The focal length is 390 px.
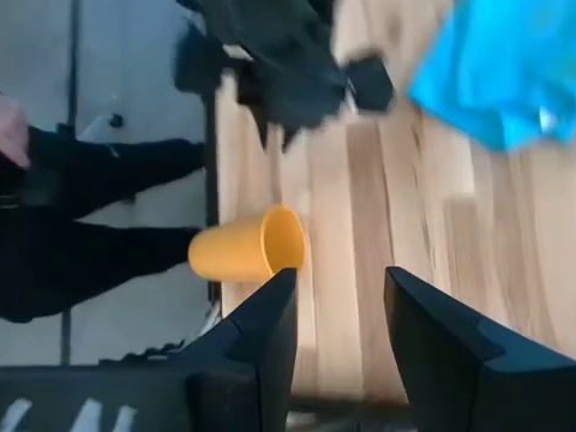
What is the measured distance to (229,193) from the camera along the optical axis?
0.53 m

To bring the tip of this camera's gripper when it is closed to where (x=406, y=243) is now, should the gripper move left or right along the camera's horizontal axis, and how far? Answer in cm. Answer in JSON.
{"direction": "right", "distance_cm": 11.5}

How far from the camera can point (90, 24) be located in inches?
84.75

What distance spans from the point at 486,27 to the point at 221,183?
36.1cm

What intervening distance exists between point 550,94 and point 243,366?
0.42 metres

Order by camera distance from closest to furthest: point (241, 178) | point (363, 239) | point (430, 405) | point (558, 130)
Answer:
1. point (430, 405)
2. point (558, 130)
3. point (363, 239)
4. point (241, 178)

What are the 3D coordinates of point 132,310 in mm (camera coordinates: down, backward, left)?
(407, -1711, 669)

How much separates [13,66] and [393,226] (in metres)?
2.84

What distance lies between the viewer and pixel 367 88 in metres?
0.31

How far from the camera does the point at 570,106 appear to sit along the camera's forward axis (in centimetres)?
35.1

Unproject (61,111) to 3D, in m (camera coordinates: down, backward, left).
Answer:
(-0.574, -2.178, 1.235)

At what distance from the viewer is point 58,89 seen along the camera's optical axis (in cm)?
221.2

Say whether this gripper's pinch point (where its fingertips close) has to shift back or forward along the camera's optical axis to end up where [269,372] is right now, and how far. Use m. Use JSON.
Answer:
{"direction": "back", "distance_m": 0.045}

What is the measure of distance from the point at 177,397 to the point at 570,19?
1.570 ft

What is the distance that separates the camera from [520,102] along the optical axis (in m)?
0.37

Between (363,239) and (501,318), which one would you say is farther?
(363,239)

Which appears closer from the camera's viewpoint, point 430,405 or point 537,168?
point 430,405

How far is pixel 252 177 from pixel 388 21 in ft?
0.83

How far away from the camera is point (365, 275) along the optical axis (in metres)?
0.44

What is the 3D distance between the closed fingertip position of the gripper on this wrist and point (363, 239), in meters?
0.35

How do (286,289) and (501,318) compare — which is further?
(501,318)

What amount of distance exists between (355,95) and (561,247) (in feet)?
0.81

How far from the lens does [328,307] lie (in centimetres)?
45.9

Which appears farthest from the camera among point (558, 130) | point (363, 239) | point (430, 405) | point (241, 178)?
point (241, 178)

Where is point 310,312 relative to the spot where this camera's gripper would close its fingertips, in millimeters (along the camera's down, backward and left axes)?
(98, -360, -11)

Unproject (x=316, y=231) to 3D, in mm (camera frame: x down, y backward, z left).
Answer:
(18, -475, -35)

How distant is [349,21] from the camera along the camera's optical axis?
47.7cm
